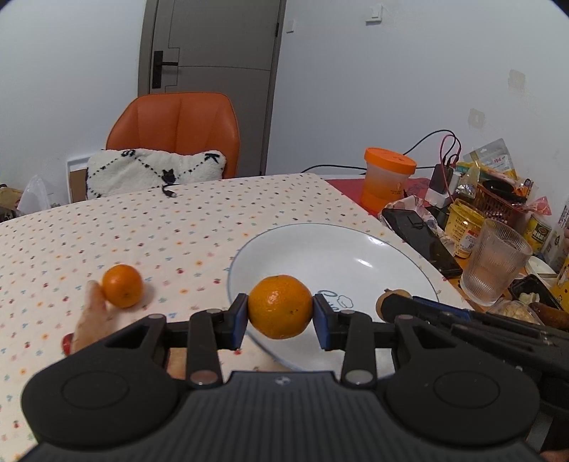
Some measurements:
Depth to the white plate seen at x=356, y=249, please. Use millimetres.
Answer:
Roughly 313mm.
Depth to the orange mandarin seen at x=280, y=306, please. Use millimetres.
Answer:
Roughly 135mm.
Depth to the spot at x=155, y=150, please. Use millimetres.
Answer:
Roughly 815mm.
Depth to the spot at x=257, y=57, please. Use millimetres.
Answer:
Roughly 1431mm.
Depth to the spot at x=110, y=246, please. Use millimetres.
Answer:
Roughly 298mm.
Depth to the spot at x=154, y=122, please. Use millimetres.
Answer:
Roughly 783mm.
